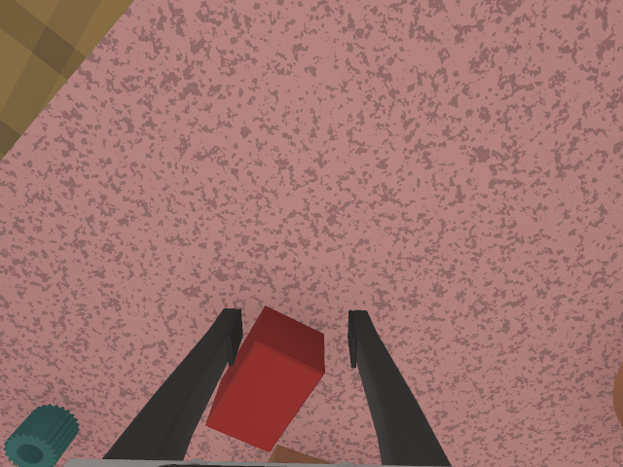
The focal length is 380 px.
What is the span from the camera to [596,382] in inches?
7.63

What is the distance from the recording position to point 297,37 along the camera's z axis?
0.466 ft

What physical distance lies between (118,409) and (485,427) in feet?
0.660

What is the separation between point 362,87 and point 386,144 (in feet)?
0.081

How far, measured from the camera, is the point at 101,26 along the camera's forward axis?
0.471 feet

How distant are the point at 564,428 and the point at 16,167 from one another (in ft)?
0.984

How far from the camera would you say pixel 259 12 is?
0.139 m

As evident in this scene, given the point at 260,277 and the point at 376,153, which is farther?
the point at 260,277

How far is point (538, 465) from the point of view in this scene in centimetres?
21.4

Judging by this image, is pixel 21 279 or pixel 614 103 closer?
pixel 614 103

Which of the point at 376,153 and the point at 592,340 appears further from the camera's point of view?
the point at 592,340

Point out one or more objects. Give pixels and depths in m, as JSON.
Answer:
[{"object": "gear", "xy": [43, 434], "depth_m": 0.190}, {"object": "block", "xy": [268, 379], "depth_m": 0.160}]

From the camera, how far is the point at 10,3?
0.142 metres

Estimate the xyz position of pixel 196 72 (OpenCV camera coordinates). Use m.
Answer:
(-0.045, -0.063, 0.147)

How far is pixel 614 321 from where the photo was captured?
181 mm

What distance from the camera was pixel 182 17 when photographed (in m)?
0.140

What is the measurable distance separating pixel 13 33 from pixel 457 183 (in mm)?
187

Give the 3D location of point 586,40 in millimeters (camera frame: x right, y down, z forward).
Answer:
(103, -72, 141)
